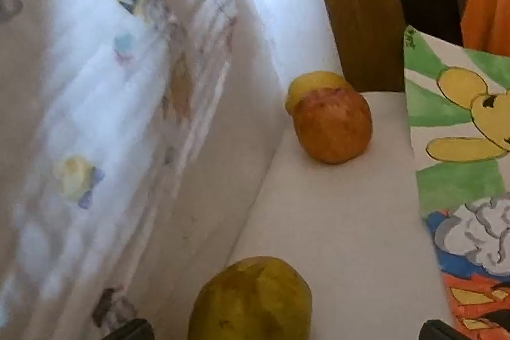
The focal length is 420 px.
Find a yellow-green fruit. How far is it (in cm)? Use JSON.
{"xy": [250, 320], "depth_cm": 15.2}
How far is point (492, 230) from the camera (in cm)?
21.4
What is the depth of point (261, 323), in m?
0.152
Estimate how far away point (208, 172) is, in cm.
25.3
